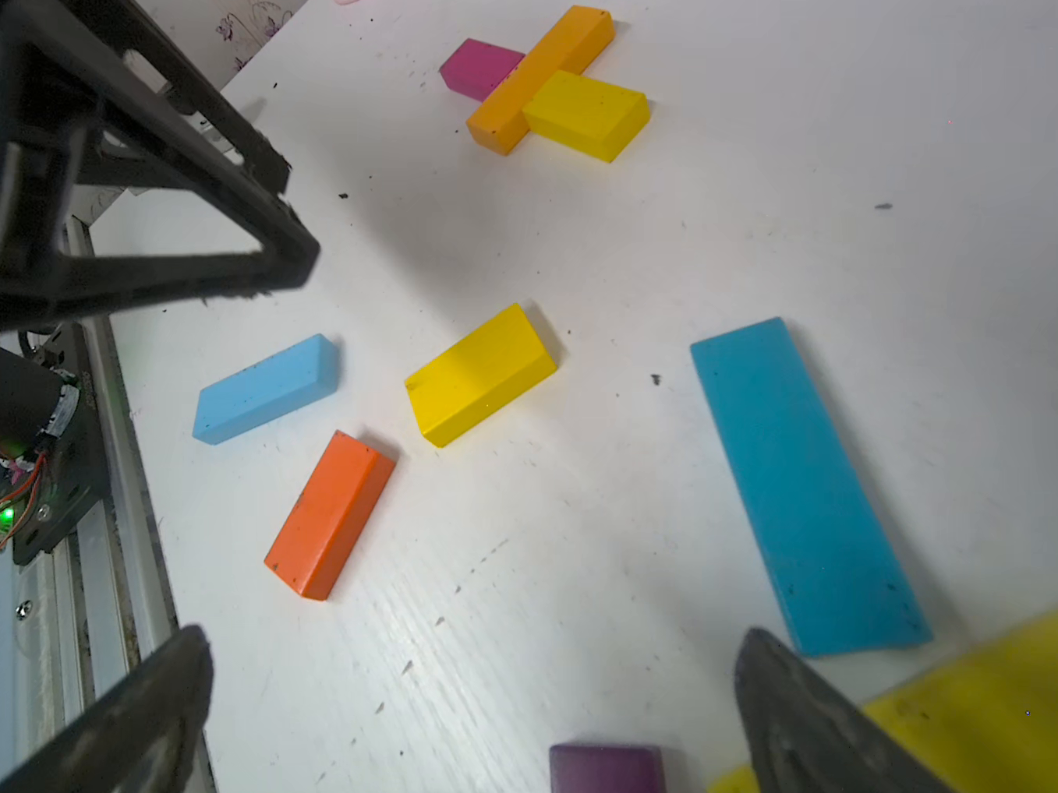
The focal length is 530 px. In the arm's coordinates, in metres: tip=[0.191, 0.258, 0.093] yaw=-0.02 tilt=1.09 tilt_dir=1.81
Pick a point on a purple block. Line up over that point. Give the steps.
Purple block: at (607, 785)
Spot straight below the gripper: (588, 683)
Error right in the image ≈ 0.004 m
Error up in the image ≈ -0.022 m
Image right, in the arm's axes = (cos(yaw), sin(yaw)) = (cos(-0.02), sin(-0.02)) = (1.000, -0.020)
Image up, in the arm's axes = (-sin(yaw), cos(yaw)) = (0.020, 1.000)
Move = error right × image right + error up × image up = 0.004 × (1.000, -0.020) + (-0.022) × (0.020, 1.000) = (0.004, -0.022) m
Target = tip + move = (0.191, 0.258) + (0.004, -0.022) = (0.195, 0.236) m
Distance to move = √(0.004² + (-0.022)²) = 0.022 m
Lined up before moving (within 0.02 m)? 0.022 ≥ 0.02, so no
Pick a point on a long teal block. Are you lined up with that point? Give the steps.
Long teal block: at (803, 484)
Spot straight below the gripper: (588, 683)
Error right in the image ≈ 0.070 m
Error up in the image ≈ 0.044 m
Image right, in the arm's axes = (cos(yaw), sin(yaw)) = (cos(-0.02), sin(-0.02)) = (1.000, -0.020)
Image up, in the arm's axes = (-sin(yaw), cos(yaw)) = (0.020, 1.000)
Move = error right × image right + error up × image up = 0.070 × (1.000, -0.020) + 0.044 × (0.020, 1.000) = (0.071, 0.043) m
Target = tip + move = (0.191, 0.258) + (0.071, 0.043) = (0.262, 0.301) m
Distance to move = √(0.071² + 0.043²) = 0.083 m
Lined up (within 0.02 m)? 0.083 ≥ 0.02, so no
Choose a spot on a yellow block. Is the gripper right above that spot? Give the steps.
Yellow block: at (1038, 710)
Spot straight below the gripper: (588, 683)
Error right in the image ≈ 0.098 m
Error up in the image ≈ -0.006 m
Image right, in the arm's axes = (cos(yaw), sin(yaw)) = (cos(-0.02), sin(-0.02)) = (1.000, -0.020)
Image up, in the arm's axes = (-sin(yaw), cos(yaw)) = (0.020, 1.000)
Move = error right × image right + error up × image up = 0.098 × (1.000, -0.020) + (-0.006) × (0.020, 1.000) = (0.098, -0.008) m
Target = tip + move = (0.191, 0.258) + (0.098, -0.008) = (0.289, 0.250) m
Distance to move = √(0.098² + (-0.008)²) = 0.098 m
Lined up (within 0.02 m)? 0.098 ≥ 0.02, so no
